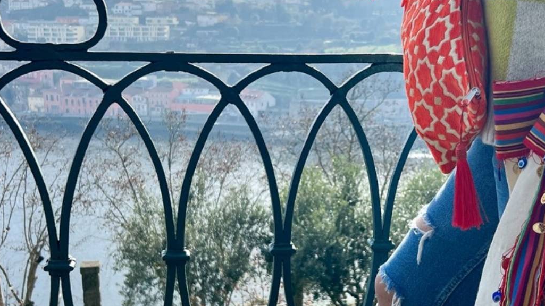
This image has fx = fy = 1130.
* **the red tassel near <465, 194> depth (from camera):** 1.44 m.
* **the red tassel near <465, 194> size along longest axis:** 0.11 m.
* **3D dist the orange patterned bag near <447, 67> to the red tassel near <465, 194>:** 0.17 m.
